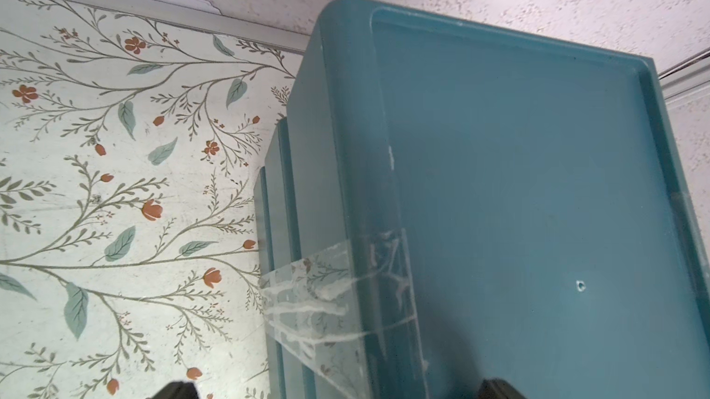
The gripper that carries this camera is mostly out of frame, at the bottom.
Tell me the up/down offset of the drawer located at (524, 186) relative to the end effector's line of sight in the wrist image.
A: down 46 mm B: up 46 mm
B
Quick one: is the drawer leftward of the tool tip?
A: Yes B: No
B
gripper pushed 23 mm where it points... still short of the drawer?
A: Yes B: No
A
